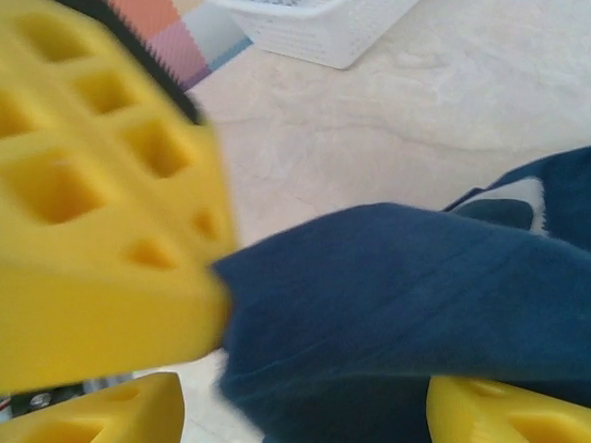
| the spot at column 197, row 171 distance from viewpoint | 7.1 cm |
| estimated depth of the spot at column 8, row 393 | 5.8 cm |
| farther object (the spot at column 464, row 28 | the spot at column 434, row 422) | the spot at column 464, row 28 |
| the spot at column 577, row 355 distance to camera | 7.7 cm |
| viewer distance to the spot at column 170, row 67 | 69.6 cm |
